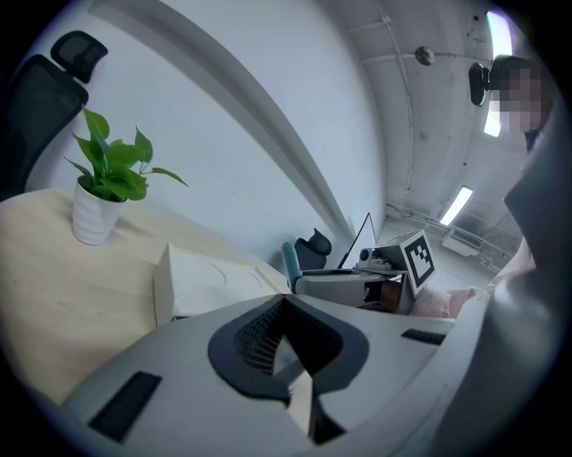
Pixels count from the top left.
(1) Give a pixel on a white box, and its distance along the optical axis in inches.
Solution: <206, 280>, 7.8 inches
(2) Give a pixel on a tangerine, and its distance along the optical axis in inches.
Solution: No tangerine in view
